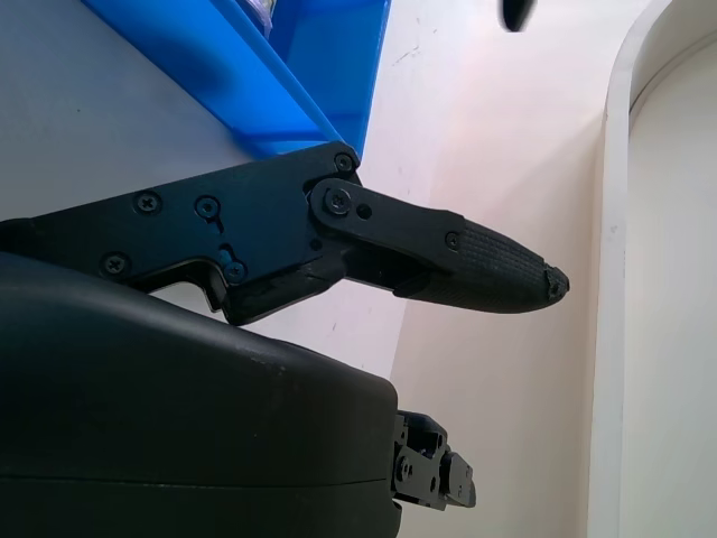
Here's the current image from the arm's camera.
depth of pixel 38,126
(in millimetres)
176 mm
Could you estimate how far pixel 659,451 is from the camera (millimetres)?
654 mm
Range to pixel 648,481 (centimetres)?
64.5 cm
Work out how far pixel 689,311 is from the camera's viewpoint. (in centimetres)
70.6 cm
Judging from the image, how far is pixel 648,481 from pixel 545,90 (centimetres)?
74.9 cm
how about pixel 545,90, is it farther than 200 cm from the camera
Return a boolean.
false
